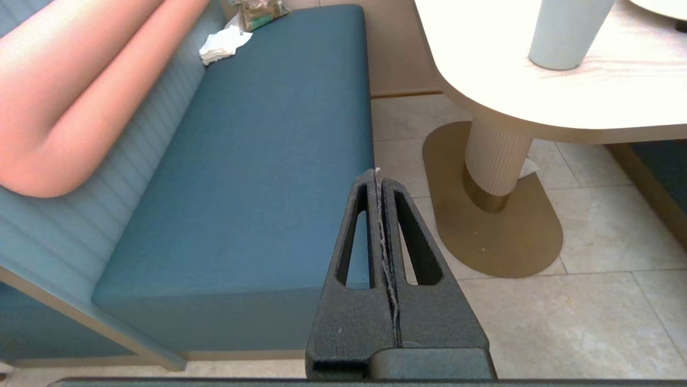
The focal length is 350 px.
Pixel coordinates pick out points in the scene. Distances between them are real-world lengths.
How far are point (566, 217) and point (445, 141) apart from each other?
20.73 inches

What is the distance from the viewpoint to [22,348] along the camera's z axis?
2.663ft

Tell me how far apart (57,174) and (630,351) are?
128.9 cm

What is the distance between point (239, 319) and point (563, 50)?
2.093 ft

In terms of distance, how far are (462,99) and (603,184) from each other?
119.4cm

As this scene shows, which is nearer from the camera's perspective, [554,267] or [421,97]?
[554,267]

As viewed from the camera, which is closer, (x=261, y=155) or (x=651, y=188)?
(x=261, y=155)

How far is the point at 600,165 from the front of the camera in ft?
4.332

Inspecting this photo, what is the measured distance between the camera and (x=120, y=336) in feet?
2.176

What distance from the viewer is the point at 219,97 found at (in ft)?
3.155

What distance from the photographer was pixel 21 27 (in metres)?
0.525

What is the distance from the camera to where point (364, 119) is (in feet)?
2.681

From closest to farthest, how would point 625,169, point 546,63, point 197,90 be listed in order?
point 546,63 → point 197,90 → point 625,169

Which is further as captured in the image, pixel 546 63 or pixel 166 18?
pixel 166 18

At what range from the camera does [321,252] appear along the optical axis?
0.578 meters

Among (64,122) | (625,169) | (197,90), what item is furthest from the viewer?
(625,169)

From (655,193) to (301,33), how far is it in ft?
4.268

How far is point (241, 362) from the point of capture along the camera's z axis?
3.110 feet

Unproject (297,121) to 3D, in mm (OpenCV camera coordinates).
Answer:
(-112, -180, 831)

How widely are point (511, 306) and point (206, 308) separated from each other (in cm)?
82.5

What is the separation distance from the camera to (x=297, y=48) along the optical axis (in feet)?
3.577

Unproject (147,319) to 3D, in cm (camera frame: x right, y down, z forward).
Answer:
(-36.2, 22.4, 64.3)

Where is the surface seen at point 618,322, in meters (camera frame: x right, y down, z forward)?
(0.746, 0.338, 0.946)
